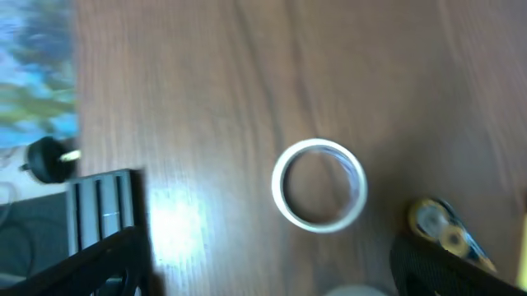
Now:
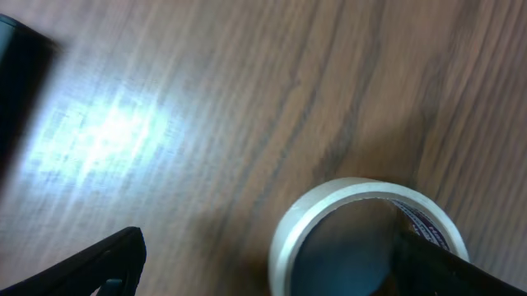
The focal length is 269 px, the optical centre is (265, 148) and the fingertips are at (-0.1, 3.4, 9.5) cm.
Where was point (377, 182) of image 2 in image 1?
[302, 141]
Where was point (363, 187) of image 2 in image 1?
[297, 146]
